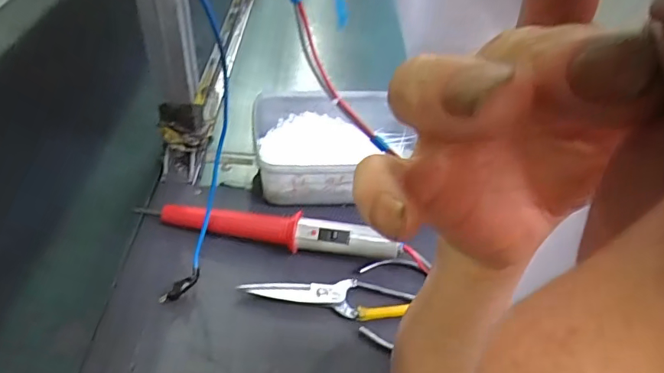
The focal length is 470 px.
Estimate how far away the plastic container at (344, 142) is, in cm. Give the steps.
Opposite edges: (252, 141), (414, 141)
Physical span across the view ≈ 20.1 cm
Span in the image = 414 - 252 = 162 px
Depth = focal length · physical span / span in the image = 470 · 20.1 / 162 = 58.3 cm
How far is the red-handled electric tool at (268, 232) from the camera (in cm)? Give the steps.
Opposite edges: (159, 219), (388, 239)
Physical span across the view ≈ 24.1 cm
Span in the image = √((388 - 159)² + (239 - 219)²) = 230 px
Depth = focal length · physical span / span in the image = 470 · 24.1 / 230 = 49.2 cm
